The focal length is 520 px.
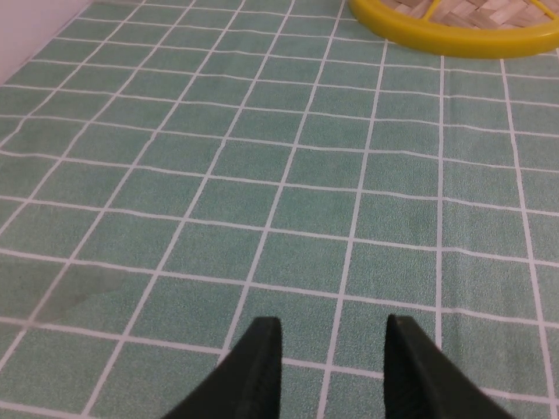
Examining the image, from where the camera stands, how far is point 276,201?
32.3cm

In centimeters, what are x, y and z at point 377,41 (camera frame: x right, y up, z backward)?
(8.8, 15.2, -47.1)

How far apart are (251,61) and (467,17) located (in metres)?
0.191

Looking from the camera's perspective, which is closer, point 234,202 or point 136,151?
point 234,202

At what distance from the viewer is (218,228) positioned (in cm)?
30.9

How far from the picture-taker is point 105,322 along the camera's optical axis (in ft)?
0.873

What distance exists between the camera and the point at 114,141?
377 millimetres

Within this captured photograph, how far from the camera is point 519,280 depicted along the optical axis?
0.870 feet

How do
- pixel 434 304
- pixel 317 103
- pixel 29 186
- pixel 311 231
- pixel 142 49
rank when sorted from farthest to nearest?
pixel 142 49 > pixel 317 103 > pixel 29 186 > pixel 311 231 > pixel 434 304

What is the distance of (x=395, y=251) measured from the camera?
28.5 centimetres

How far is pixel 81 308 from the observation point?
10.75 inches

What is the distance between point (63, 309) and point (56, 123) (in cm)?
17.6

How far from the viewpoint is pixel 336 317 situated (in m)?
0.253

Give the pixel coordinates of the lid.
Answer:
(473, 22)

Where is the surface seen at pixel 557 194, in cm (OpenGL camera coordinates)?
(17.1, 1.0, -31.5)

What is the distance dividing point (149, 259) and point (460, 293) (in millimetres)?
167

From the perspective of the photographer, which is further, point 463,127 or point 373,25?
point 373,25

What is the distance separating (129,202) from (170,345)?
11.0cm
